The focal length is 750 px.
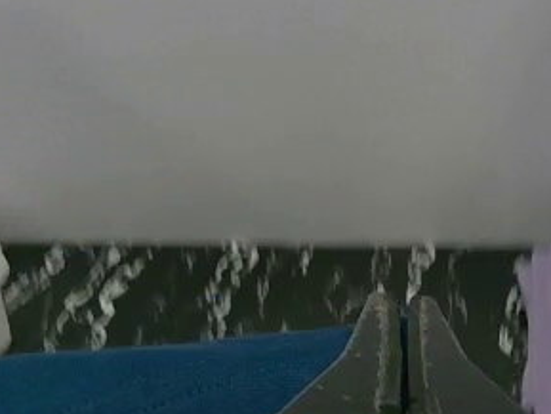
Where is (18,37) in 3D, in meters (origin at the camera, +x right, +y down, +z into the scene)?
(-0.249, -0.167, 0.793)

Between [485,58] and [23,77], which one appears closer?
[485,58]

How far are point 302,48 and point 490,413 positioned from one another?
64.4cm

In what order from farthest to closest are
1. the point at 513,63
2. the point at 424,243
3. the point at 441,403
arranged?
1. the point at 424,243
2. the point at 513,63
3. the point at 441,403

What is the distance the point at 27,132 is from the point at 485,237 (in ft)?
1.69

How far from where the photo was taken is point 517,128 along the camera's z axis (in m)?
0.69

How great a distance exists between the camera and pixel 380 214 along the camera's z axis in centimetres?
81.8

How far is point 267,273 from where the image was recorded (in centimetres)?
85.4

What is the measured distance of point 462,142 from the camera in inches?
28.46

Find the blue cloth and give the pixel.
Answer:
(44, 392)

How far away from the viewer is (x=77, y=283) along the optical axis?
92.0cm

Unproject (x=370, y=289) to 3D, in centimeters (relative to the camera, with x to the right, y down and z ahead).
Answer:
(10.2, 8.8, 79.4)

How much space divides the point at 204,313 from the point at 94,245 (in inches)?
8.38

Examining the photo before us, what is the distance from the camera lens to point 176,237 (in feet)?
3.06

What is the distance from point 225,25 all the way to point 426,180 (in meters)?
0.25

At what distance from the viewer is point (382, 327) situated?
0.12m

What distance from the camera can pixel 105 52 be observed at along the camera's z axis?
775mm

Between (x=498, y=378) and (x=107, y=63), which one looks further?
(x=107, y=63)
